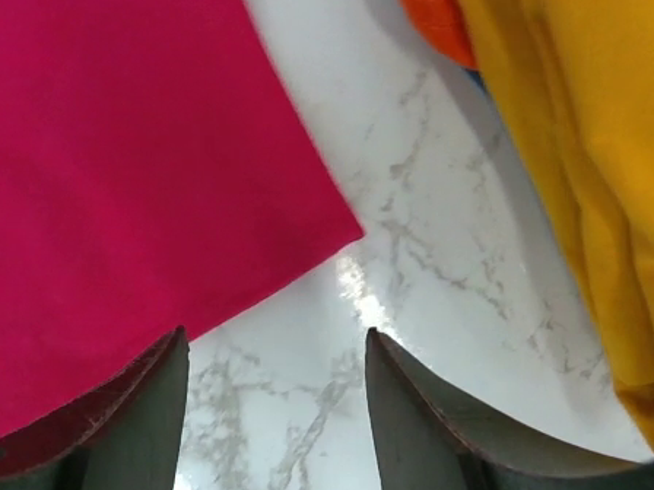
Q1. So how far away from us is the surface at [381, 306] in this picture?
A1. 20.0 centimetres.

Q2. how far away is the surface at [135, 290] from the camera in this shot
A2. 18.7 centimetres.

Q3. Give me the depth of the surface at [462, 423].
A3. 8.7 centimetres.

